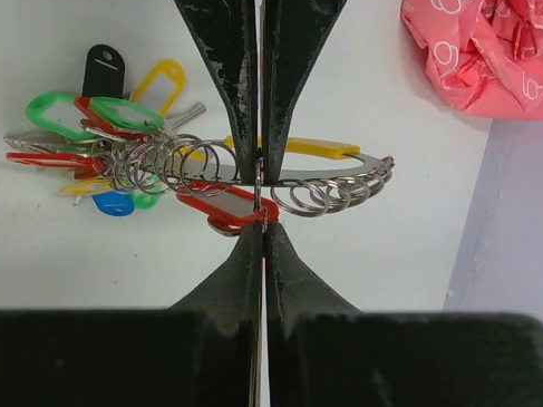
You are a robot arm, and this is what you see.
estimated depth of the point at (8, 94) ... 22 cm
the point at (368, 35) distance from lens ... 40 cm
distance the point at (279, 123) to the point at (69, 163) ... 13 cm
